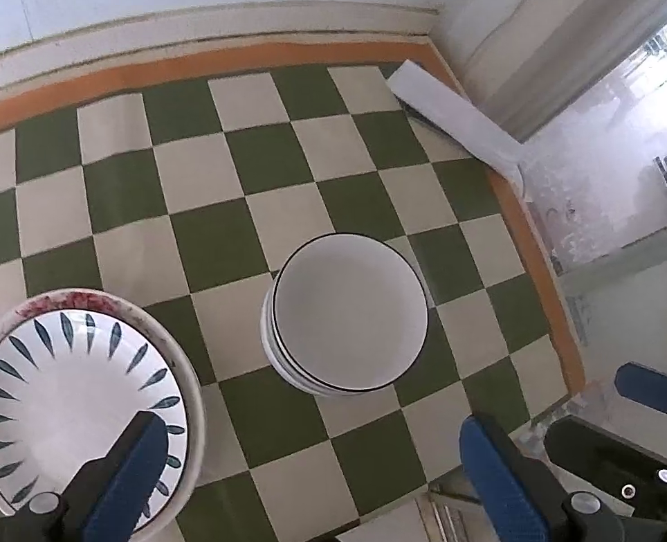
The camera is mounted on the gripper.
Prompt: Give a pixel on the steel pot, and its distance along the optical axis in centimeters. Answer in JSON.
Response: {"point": null, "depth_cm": null}

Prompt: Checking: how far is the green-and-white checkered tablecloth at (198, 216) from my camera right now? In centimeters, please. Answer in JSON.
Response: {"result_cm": 37.9}

